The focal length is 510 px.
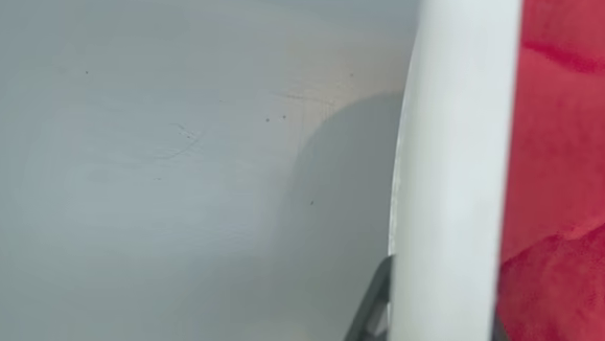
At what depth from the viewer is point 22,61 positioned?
0.222 metres

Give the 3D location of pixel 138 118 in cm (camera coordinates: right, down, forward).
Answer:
(-6.1, -1.9, 22.0)

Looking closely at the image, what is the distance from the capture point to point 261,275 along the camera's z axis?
0.209 metres

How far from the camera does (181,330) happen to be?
0.697 ft

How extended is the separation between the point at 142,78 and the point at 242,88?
3.8 centimetres

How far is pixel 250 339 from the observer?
0.209 metres

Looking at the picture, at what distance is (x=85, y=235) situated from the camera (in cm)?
21.6

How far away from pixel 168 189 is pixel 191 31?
0.062 meters

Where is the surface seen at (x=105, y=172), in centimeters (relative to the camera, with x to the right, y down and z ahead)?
(-7.4, 0.2, 21.8)

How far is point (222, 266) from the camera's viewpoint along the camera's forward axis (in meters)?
0.212

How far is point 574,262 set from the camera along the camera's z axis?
0.103 m

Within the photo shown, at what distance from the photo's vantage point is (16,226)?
0.216m

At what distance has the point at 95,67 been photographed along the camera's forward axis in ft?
0.730

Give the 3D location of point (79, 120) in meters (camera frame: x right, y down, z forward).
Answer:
(-0.082, -0.017, 0.220)
